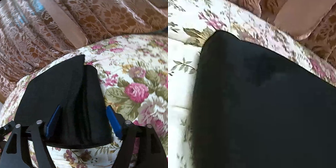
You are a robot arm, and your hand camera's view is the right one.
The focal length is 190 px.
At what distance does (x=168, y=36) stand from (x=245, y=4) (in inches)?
13.03

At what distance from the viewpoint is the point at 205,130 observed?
0.415 feet

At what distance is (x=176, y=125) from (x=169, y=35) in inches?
5.07

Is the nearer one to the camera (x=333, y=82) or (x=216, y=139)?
(x=216, y=139)

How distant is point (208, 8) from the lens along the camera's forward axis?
0.355 metres

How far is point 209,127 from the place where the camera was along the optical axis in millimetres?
127

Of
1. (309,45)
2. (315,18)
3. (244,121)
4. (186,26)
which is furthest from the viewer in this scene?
(309,45)

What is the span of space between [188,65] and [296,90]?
117 millimetres

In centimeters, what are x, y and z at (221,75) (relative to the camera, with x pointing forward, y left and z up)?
(15.7, 2.5, 0.7)

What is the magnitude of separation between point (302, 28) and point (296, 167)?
1.571ft

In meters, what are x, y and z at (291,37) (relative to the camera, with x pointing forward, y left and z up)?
(0.545, -0.111, 0.137)

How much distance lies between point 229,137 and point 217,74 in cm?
5.8

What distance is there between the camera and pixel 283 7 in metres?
0.510

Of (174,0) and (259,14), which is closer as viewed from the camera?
(174,0)

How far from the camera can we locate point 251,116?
0.140 metres

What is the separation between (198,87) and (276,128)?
75 millimetres

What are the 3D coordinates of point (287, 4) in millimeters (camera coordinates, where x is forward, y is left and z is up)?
(501, -91, 224)

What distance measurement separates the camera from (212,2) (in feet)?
1.271

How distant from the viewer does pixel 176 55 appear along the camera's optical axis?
0.676 feet

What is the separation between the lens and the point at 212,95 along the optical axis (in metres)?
0.145

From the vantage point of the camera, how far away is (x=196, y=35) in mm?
256

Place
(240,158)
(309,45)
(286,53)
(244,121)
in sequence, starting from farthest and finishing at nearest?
1. (309,45)
2. (286,53)
3. (244,121)
4. (240,158)

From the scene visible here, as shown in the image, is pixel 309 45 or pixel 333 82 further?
pixel 309 45
